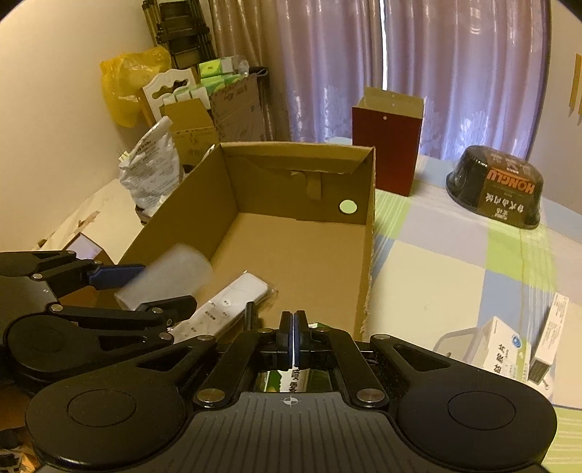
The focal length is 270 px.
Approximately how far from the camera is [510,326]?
0.252m

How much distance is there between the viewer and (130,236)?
89.7 cm

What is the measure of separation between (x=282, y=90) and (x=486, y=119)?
3.813ft

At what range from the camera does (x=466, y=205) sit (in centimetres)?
39.4

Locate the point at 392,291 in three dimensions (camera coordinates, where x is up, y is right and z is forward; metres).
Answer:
(-0.049, 0.127, 0.318)

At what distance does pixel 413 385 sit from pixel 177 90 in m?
1.434

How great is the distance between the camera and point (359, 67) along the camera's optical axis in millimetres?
1137

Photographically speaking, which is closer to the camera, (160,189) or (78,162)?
(160,189)

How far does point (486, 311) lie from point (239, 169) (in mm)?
389

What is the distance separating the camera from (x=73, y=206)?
42.88 inches

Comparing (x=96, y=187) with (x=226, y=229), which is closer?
(x=226, y=229)

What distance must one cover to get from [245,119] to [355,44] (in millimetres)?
697

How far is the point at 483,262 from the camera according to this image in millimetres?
323

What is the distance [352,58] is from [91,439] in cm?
153.8

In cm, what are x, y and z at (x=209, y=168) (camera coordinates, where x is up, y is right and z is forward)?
(11.0, -10.6, 33.8)

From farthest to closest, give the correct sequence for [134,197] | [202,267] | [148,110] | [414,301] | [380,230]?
[148,110], [134,197], [380,230], [414,301], [202,267]

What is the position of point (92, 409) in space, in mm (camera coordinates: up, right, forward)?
(-36, -44, 41)

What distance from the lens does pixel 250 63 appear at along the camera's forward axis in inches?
55.62

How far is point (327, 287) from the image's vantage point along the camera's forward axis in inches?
13.03

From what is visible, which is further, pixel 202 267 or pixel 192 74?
pixel 192 74

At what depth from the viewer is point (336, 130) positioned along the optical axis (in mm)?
1453

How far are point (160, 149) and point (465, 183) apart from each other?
964mm

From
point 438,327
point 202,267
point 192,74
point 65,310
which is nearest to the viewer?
point 65,310
